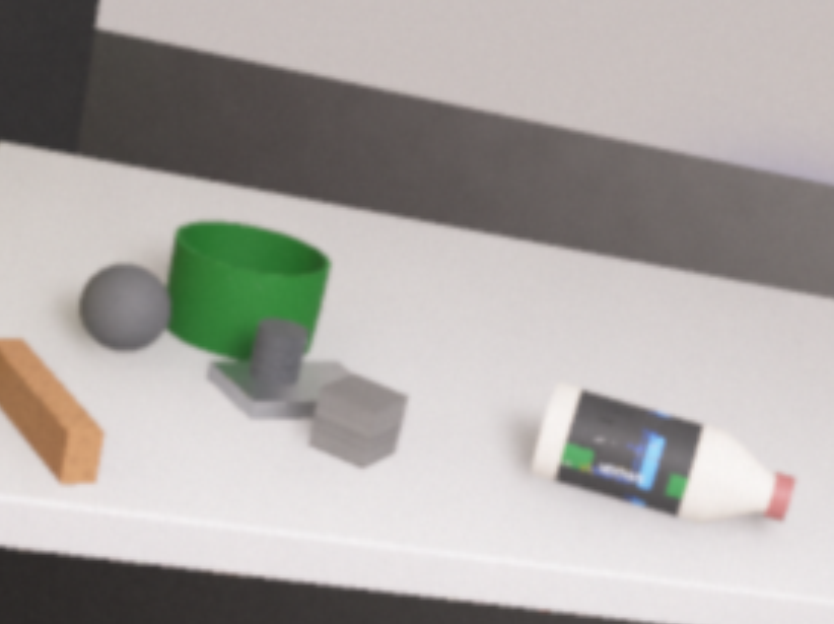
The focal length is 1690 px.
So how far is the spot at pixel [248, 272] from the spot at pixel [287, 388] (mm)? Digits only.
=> 88
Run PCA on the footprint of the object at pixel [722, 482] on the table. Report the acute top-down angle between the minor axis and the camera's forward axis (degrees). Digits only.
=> 13
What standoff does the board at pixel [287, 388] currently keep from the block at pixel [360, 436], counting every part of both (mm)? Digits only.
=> 18
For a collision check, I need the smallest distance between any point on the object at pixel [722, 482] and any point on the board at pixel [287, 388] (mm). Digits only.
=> 106
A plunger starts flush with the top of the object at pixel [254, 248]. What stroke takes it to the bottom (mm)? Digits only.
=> 55
